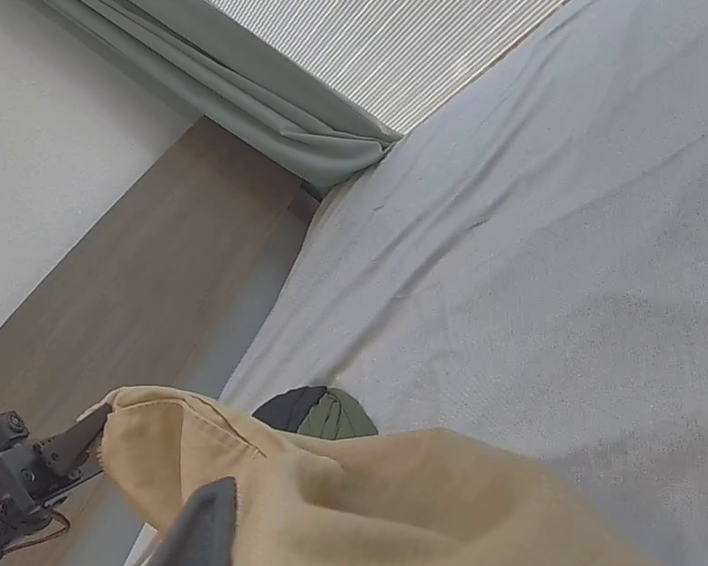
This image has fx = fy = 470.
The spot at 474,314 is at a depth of 21.9 inches.
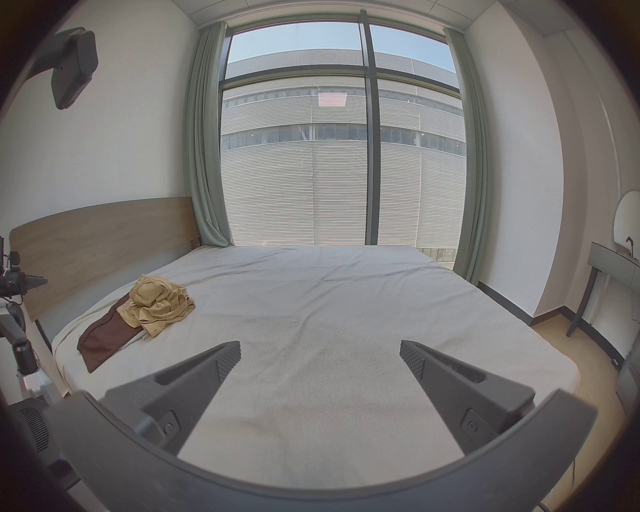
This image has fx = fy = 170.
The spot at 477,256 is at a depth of 50.4 inches.
